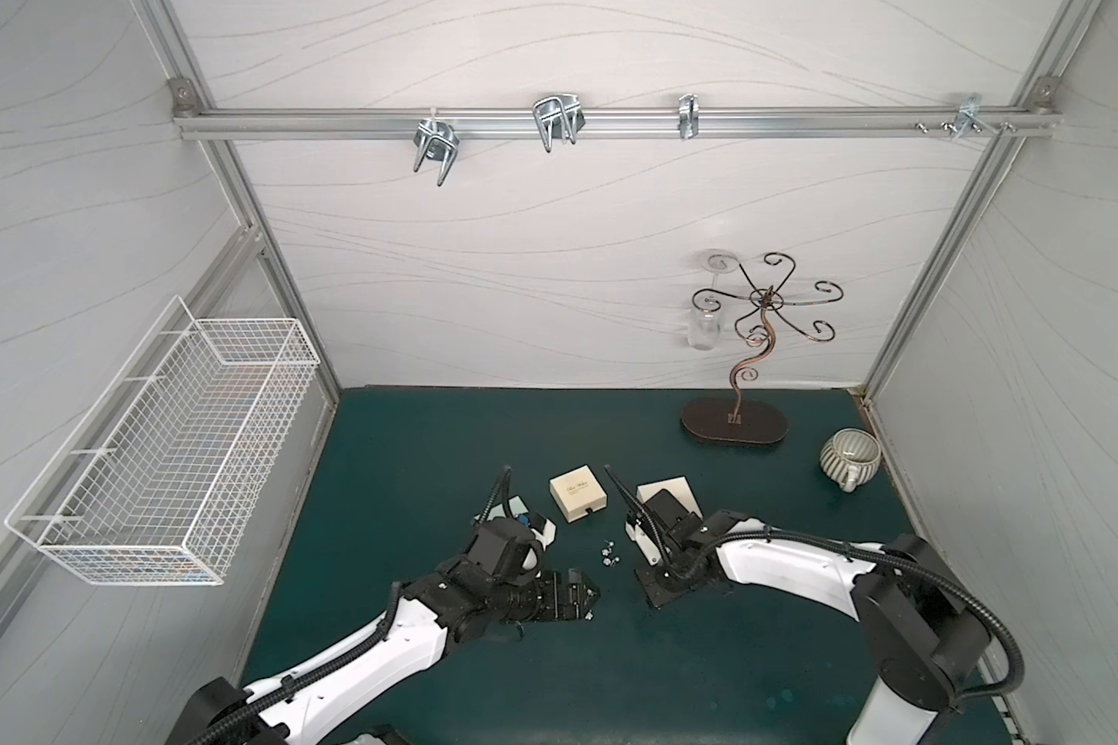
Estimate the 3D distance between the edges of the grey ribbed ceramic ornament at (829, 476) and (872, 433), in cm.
13.2
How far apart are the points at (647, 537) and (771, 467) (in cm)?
46.8
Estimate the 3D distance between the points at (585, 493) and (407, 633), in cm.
52.0
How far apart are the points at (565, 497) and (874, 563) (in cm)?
59.2
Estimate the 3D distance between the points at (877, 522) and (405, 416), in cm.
96.5
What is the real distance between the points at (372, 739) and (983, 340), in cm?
109.2
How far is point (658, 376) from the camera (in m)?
1.203
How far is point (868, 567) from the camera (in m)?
0.519
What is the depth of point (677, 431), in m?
1.192
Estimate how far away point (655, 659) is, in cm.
87.3
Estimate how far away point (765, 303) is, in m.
0.940
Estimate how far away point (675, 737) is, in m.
0.800
